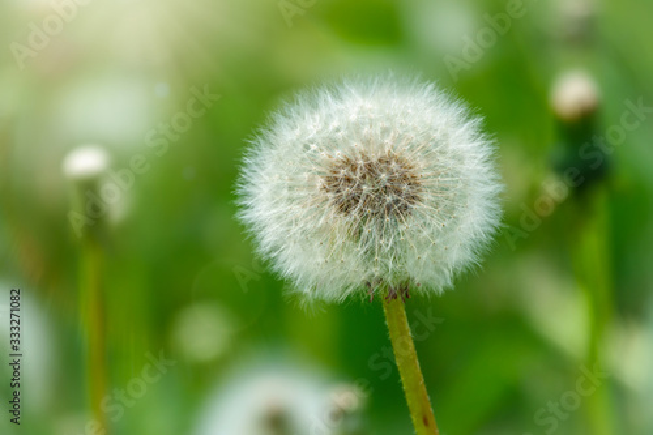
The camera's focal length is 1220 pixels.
<question>Which one is more in the foreground, the dark center of seed head or the small white bud in background seen at (575, 96)?</question>
<answer>The dark center of seed head</answer>
<question>Please verify whether the lens is less than 16 in from the spot at (395, 280). Answer yes or no.</question>
<answer>Yes</answer>
<question>Estimate the real-world distance between the spot at (367, 205) and the dandelion seed seen at (370, 188).</question>
<answer>0.1 in</answer>
<question>Is the spot at (301, 0) nearer than 12 in to the camera or not? Answer yes or no.</question>
<answer>No</answer>
<question>Depth estimate for the dandelion seed seen at (370, 188), please.</question>
<answer>8.3 in</answer>
<question>In this picture, how far from the camera is the spot at (341, 112)?</question>
<answer>8.8 in</answer>
<question>camera to the spot at (367, 205) distance pls</question>
<answer>8.3 in</answer>
